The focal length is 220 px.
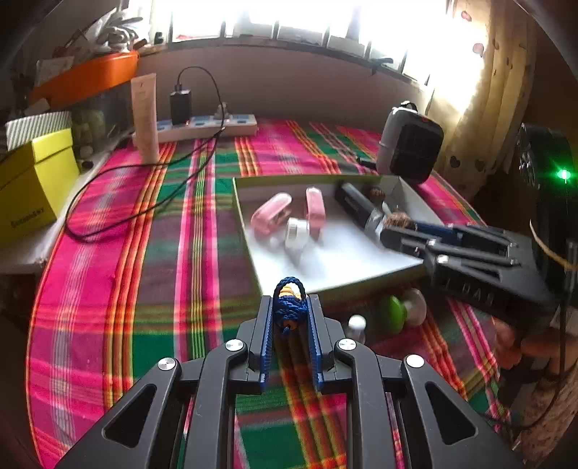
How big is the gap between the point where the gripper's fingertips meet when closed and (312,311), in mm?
29

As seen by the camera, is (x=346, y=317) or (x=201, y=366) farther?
(x=346, y=317)

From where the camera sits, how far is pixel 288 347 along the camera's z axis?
153mm

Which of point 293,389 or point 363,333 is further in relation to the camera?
point 363,333

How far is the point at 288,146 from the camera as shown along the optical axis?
0.382 metres

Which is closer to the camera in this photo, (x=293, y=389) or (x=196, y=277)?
(x=293, y=389)

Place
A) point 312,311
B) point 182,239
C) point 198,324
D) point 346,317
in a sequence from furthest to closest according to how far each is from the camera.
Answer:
point 182,239
point 346,317
point 198,324
point 312,311

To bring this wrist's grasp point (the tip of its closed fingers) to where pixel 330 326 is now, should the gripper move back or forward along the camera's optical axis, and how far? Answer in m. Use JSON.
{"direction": "back", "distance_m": 0.038}

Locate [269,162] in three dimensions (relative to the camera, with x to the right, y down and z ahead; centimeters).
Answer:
(-3.0, -12.6, 32.4)

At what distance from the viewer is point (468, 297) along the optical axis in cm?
8.5

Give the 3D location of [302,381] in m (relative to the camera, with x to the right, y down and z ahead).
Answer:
(0.010, 0.097, 0.136)

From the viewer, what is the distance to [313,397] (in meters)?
0.129

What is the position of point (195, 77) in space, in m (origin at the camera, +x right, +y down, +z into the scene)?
(-0.239, -0.428, 0.409)

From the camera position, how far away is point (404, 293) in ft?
0.561

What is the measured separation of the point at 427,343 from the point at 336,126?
556mm

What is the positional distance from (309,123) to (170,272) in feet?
1.655

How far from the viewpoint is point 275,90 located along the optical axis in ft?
1.611

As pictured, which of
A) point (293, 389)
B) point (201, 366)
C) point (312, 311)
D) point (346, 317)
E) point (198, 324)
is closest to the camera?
point (201, 366)

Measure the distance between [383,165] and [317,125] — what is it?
0.259m

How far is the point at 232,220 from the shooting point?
0.751 feet

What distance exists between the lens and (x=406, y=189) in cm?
28.5

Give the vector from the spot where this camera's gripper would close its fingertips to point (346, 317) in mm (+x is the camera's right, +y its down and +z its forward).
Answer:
(48, 26, 45)

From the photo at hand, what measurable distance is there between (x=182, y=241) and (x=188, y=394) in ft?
0.545

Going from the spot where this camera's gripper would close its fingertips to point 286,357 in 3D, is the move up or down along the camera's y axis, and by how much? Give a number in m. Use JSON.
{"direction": "down", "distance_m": 0.047}

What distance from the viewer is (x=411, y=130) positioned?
282mm

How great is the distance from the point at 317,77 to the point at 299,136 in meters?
0.247

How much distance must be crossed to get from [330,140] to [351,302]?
1.259 feet
